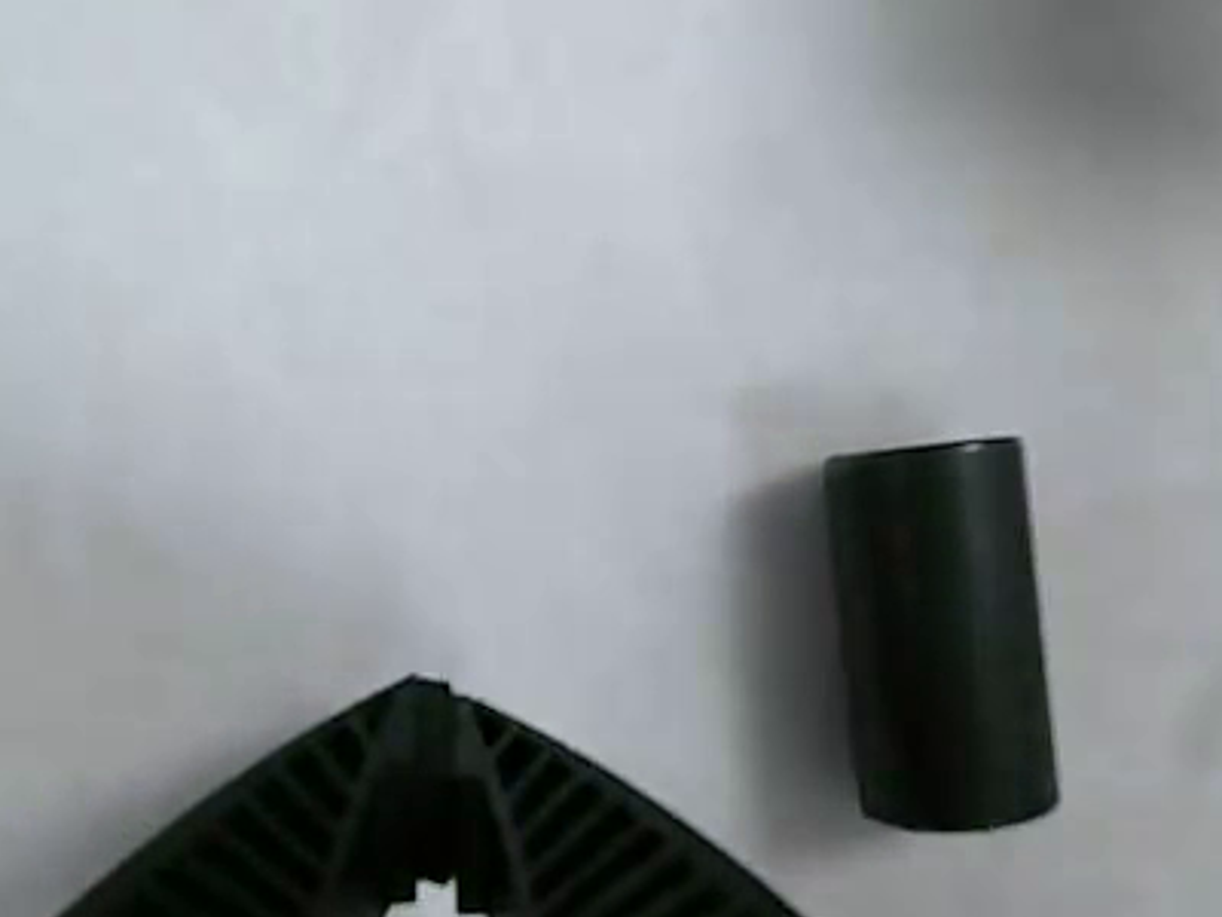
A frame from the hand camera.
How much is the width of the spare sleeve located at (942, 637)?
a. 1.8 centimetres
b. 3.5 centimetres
a.
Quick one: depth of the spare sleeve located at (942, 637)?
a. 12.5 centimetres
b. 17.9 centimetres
a.
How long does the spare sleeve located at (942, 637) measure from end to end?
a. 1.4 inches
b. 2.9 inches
a.
